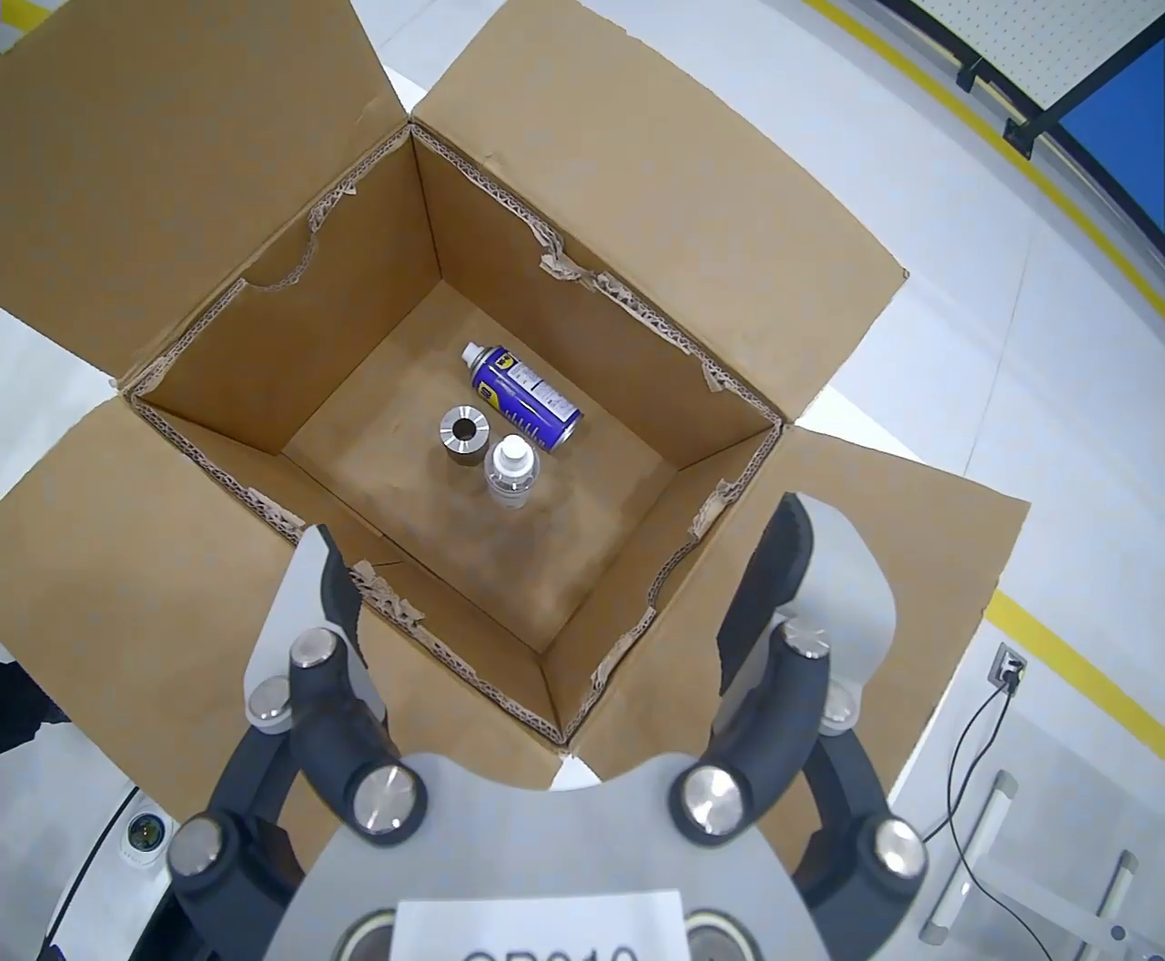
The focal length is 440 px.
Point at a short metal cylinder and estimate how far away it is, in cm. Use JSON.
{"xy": [464, 434], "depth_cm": 36.1}
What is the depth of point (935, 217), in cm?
135.9
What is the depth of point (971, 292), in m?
1.331
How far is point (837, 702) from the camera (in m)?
0.077
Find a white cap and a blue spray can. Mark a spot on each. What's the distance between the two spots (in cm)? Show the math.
White cap: at (512, 470), depth ≈ 28.2 cm
Blue spray can: at (523, 393), depth ≈ 36.1 cm
Gap in the image plane ≈ 6.4 cm
Depth gap = 36.1 - 28.2 = 7.9 cm
Distance = √(gap in the image plane² + depth gap²) = √(6.4² + 7.9²) = 10.2 cm
